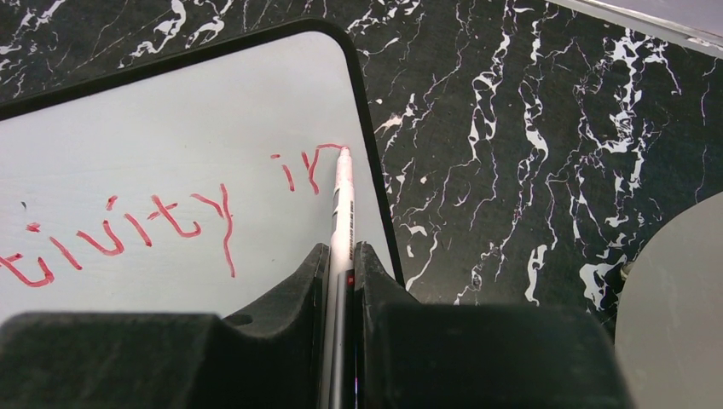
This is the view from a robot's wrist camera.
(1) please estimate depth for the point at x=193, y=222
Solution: The depth is 18.7 cm.
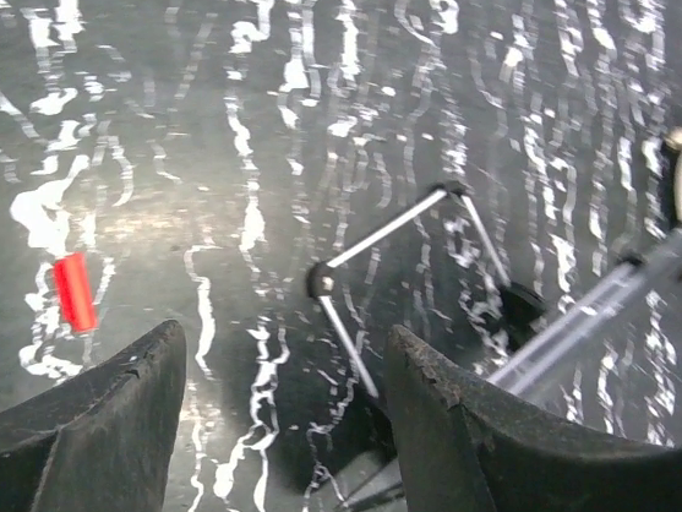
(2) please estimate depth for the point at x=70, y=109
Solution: The depth is 28.2 cm.
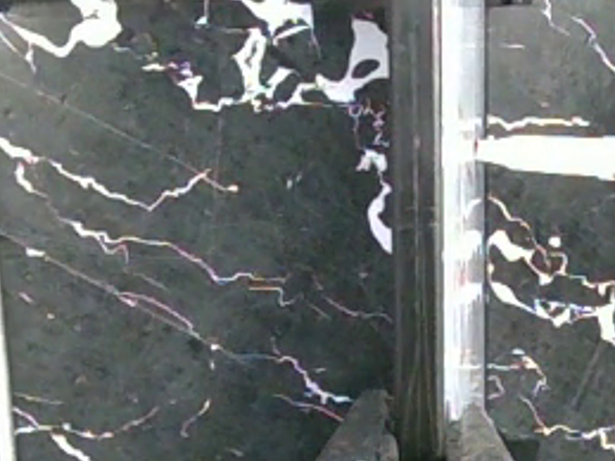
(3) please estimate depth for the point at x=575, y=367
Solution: The depth is 36.8 cm.
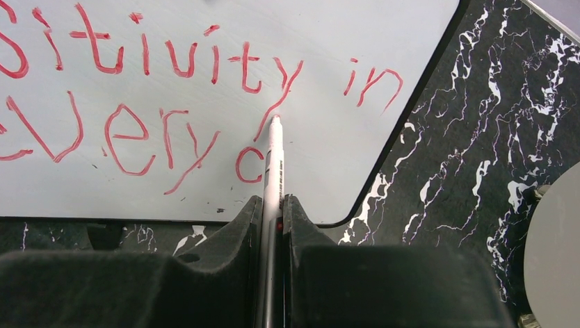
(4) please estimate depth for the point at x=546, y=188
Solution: The depth is 35.9 cm.
